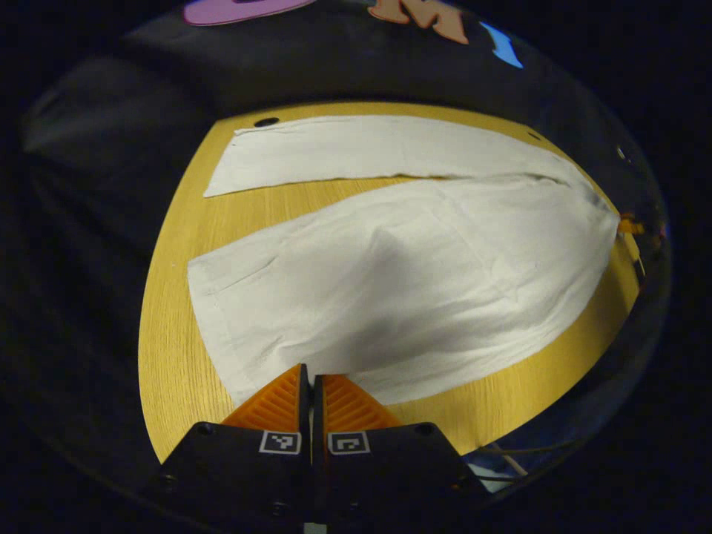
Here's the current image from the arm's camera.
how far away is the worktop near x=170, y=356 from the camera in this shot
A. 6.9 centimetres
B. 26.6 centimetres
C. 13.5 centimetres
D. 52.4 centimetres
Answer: C
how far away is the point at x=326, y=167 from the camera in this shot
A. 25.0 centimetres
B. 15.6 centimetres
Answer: A
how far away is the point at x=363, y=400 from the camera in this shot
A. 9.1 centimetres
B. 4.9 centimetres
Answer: A
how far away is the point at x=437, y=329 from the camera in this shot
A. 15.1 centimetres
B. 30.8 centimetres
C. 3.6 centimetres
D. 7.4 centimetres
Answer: A
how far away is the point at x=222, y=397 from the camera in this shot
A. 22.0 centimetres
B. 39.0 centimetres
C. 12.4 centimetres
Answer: C
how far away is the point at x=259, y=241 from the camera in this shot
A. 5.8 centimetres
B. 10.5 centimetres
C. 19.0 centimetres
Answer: C
